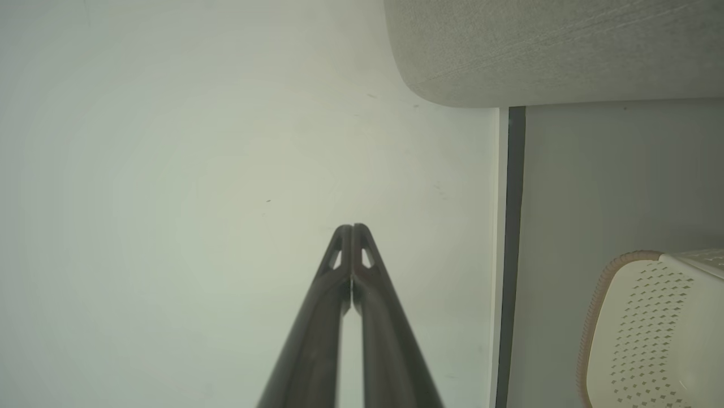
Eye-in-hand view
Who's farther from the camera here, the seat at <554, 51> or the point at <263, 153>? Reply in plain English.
Farther: the point at <263, 153>
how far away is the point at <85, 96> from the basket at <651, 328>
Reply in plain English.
Just about 102.8 cm.
